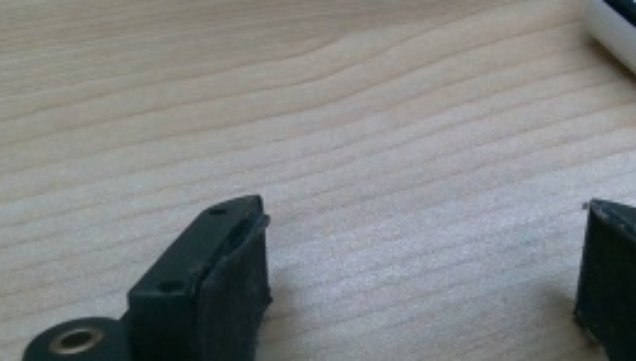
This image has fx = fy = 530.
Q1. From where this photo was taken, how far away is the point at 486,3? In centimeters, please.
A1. 15.1 centimeters.

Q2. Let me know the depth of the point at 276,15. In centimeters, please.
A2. 15.4 centimeters.

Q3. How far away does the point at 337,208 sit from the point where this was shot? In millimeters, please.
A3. 118 millimeters.

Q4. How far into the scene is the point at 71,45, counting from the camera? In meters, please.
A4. 0.153 meters.

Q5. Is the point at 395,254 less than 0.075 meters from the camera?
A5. No.

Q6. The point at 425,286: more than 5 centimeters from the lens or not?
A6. Yes.

